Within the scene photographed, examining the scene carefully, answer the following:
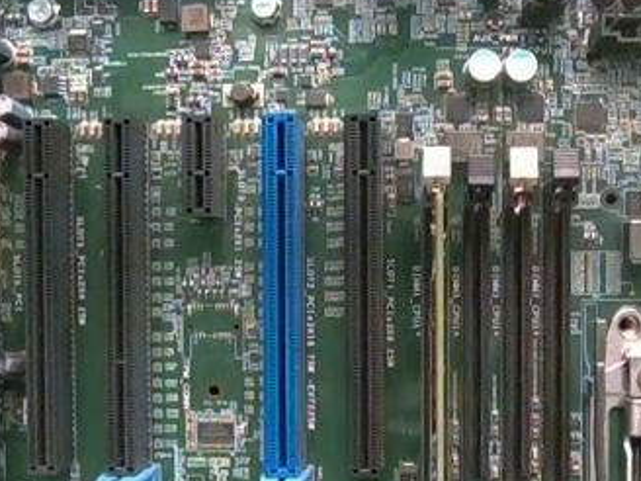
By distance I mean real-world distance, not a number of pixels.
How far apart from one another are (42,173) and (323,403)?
92 mm

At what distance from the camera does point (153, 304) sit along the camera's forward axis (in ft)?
0.675

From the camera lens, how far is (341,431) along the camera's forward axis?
0.198m

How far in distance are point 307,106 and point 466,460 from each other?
0.326 ft

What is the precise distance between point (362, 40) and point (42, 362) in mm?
117

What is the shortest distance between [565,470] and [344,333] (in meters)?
0.066

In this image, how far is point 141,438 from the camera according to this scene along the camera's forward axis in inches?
7.92

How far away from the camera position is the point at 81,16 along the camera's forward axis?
0.211 meters

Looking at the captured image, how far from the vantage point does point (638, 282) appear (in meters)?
0.189

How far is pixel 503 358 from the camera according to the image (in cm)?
19.2

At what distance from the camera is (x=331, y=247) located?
20.0 centimetres

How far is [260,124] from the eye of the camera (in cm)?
20.2

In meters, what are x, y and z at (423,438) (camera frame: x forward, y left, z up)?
(0.194, -0.026, -0.051)

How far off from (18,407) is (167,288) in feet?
0.168

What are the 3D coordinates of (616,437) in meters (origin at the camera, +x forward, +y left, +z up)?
(0.187, -0.075, -0.050)

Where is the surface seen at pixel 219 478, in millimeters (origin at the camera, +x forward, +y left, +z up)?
(202, 26, -62)

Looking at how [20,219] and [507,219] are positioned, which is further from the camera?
[20,219]

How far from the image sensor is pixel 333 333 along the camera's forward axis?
0.654 feet

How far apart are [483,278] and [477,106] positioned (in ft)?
0.145
